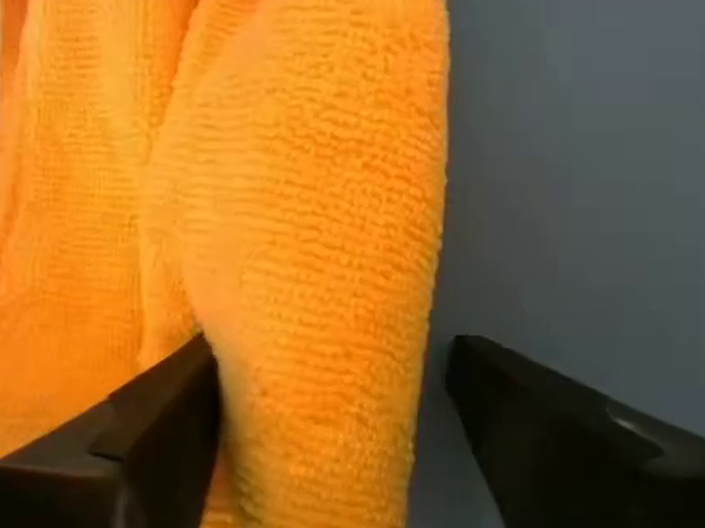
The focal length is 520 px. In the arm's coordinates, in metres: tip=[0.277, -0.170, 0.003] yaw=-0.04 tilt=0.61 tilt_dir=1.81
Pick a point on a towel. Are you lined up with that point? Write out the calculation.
Towel: pixel (321, 251)
Going straight down, the gripper lands at: (341, 360)
Offset right in the image: about -0.001 m
Offset up in the image: about 0.017 m
Image right, in the arm's axes = (cos(yaw), sin(yaw)) = (cos(-0.04), sin(-0.04)) = (0.999, -0.040)
Image up, in the arm's axes = (-sin(yaw), cos(yaw)) = (0.040, 0.999)
Move = offset right * image right + offset up * image up = -0.001 * (0.999, -0.040) + 0.017 * (0.040, 0.999) = (0.000, 0.017) m
Goal = tip + move = (0.277, -0.170) + (0.000, 0.017) = (0.277, -0.153) m
Distance to move = sqrt(0.000^2 + 0.017^2) = 0.017 m
Lined up (within 0.02 m)? 0.017 < 0.02, so yes
